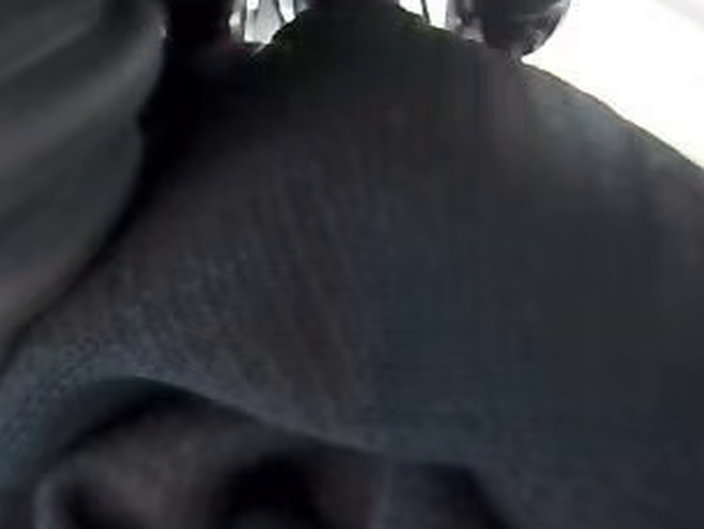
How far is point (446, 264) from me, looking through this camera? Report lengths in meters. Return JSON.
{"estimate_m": 0.066}

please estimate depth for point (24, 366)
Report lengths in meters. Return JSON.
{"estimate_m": 0.059}

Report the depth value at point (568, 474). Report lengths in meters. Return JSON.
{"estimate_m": 0.068}

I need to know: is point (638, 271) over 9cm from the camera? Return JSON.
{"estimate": false}

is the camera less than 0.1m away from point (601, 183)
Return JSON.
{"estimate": true}

